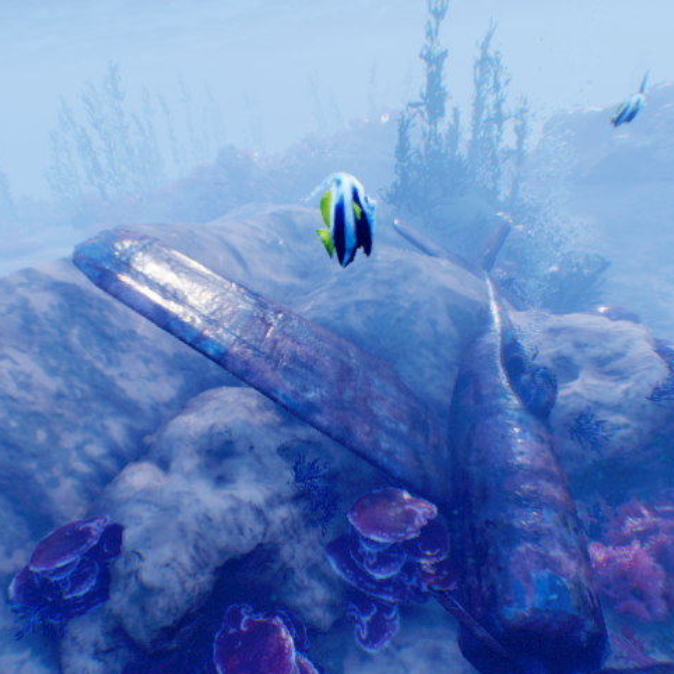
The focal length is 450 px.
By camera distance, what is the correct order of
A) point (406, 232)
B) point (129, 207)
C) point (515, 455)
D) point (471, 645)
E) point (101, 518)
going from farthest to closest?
point (129, 207)
point (406, 232)
point (515, 455)
point (101, 518)
point (471, 645)

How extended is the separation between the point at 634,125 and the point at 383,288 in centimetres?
1939

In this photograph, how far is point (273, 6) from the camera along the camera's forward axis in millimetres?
36736

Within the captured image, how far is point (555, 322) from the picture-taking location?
10026 millimetres

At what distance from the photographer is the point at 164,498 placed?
5.54m

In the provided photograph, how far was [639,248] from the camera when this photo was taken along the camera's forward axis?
56.7 feet

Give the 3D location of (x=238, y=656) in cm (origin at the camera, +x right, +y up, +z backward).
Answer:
(-101, -325, -442)

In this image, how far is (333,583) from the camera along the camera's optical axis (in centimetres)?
576

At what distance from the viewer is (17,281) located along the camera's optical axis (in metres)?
7.03

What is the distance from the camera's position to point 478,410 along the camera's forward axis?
706 cm

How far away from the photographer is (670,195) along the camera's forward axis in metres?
18.7

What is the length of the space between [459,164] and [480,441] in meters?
13.8

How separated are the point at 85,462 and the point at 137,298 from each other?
2658mm

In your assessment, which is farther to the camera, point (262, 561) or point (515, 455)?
point (515, 455)

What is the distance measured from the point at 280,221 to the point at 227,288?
6318 millimetres

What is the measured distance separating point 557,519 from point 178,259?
6058mm

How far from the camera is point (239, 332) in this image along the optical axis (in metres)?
6.20

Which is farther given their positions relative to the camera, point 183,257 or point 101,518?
point 183,257

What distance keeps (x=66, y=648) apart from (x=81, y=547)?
1.12 meters

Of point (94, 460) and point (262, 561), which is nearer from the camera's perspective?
point (262, 561)

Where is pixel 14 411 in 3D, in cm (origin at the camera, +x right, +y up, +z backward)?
(-446, -104, -587)

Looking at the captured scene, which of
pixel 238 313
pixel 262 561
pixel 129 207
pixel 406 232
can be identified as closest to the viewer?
pixel 262 561

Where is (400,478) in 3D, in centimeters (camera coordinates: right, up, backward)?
(85, -195, -614)
